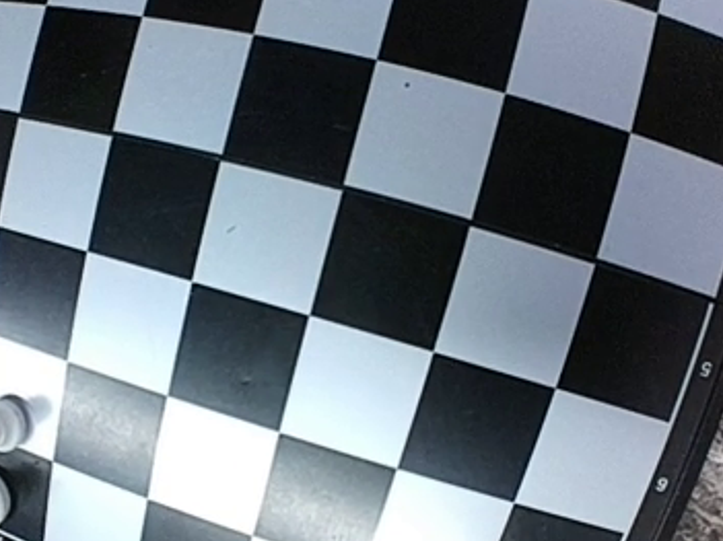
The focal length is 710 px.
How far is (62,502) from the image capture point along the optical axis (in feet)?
0.612

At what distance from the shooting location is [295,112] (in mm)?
169

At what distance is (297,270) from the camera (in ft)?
0.565

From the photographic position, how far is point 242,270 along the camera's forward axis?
0.174m

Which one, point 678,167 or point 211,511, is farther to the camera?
point 211,511

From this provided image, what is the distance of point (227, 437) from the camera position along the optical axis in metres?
0.178

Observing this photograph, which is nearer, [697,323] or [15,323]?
[697,323]

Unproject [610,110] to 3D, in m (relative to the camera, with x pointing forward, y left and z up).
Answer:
(0.160, -0.060, 0.039)

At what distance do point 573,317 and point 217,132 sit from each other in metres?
0.098

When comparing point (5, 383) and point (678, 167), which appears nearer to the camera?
point (678, 167)

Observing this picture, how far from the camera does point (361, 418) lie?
17.3cm

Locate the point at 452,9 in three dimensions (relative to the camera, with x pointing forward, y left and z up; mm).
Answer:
(163, -22, 63)

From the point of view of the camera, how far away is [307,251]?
17.2cm

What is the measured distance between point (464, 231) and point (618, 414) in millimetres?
59

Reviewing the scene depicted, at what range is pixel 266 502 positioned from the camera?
0.178 m

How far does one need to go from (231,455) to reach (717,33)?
16.5cm

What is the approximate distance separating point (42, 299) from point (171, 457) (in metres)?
0.057

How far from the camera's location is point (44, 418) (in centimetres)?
18.5

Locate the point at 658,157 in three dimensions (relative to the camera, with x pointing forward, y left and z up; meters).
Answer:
(0.159, -0.071, 0.028)

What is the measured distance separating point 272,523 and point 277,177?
9.0 cm
